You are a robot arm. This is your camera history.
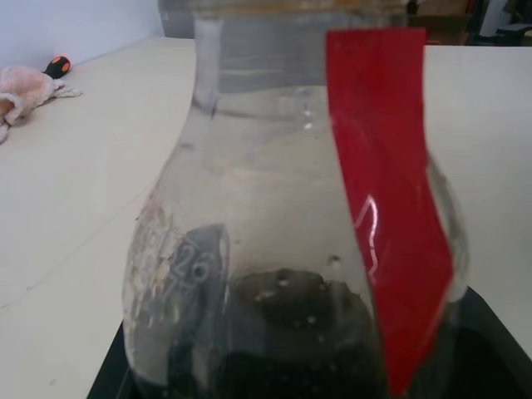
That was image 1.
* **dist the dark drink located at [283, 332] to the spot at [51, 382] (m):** 0.16
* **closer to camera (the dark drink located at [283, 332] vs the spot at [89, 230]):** dark drink located at [283, 332]
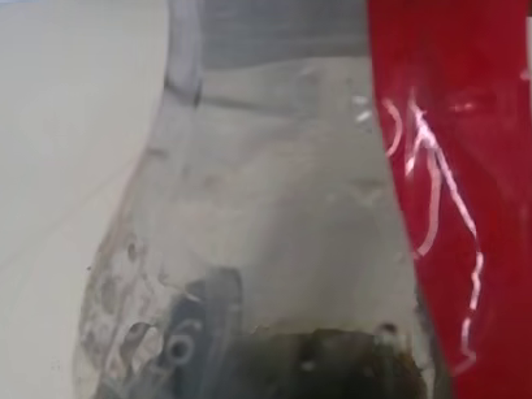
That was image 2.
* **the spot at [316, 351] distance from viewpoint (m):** 0.08
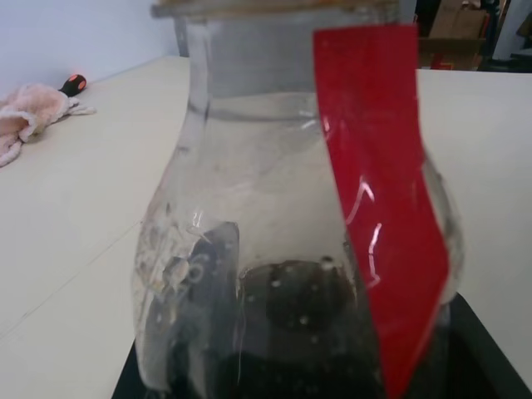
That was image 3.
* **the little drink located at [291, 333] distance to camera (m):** 0.07
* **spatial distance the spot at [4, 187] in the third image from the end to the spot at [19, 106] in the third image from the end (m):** 0.17
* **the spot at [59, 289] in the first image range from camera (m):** 0.21
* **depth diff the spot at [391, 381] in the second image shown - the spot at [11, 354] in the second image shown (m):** -0.14
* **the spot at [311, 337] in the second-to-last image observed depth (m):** 0.08
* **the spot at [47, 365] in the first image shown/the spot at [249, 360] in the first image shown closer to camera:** spot at [249, 360] in the first image shown
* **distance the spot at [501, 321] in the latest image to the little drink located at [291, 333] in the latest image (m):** 0.17
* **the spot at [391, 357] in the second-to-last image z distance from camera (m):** 0.08
